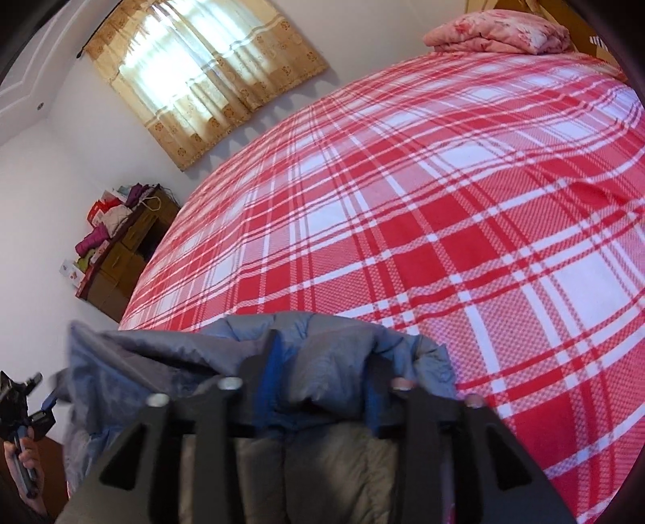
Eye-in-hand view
Which is the closer of the two, the jacket seen at 331,362 or the wooden cabinet seen at 124,258? Tell me briefly. Going with the jacket.
Need depth of pixel 321,378 from the camera. Answer in a sentence. That's 92 millimeters.
Depth reading at pixel 486,150? Tell me briefly. 172 millimeters from the camera.
Seen from the camera, which is farther off, pixel 508,270 or pixel 391,212? Answer in a sentence. Pixel 391,212 sits farther back.
